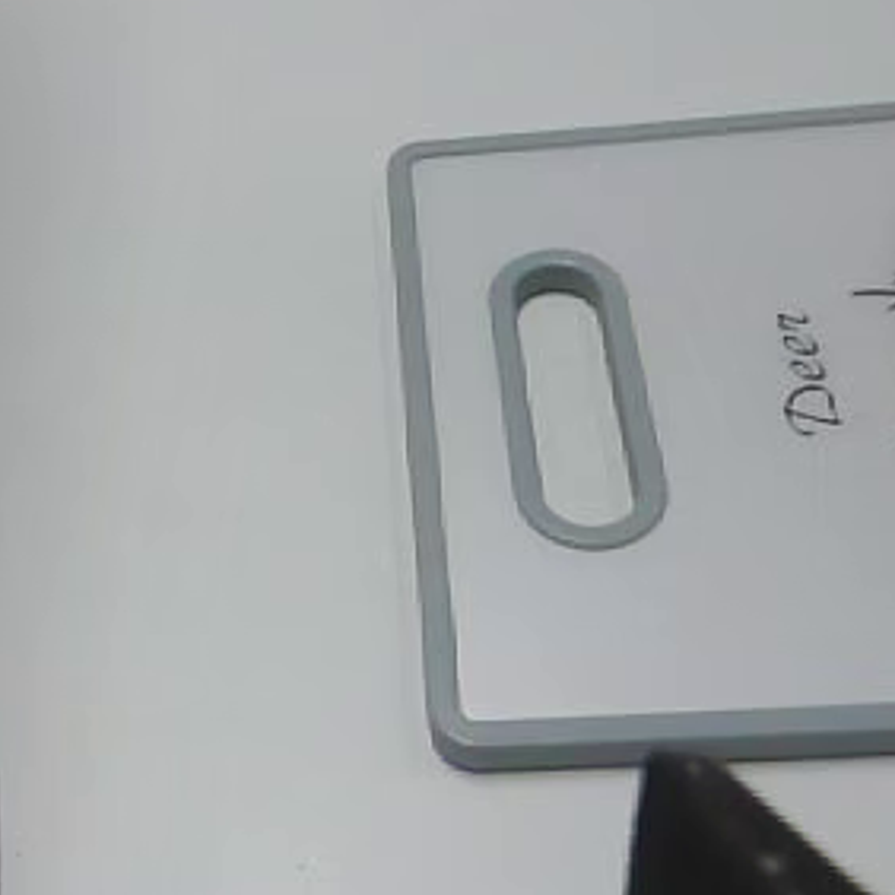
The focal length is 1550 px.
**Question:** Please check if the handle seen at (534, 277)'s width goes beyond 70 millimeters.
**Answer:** No.

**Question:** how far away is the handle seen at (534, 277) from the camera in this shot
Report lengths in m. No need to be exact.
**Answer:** 0.48 meters.

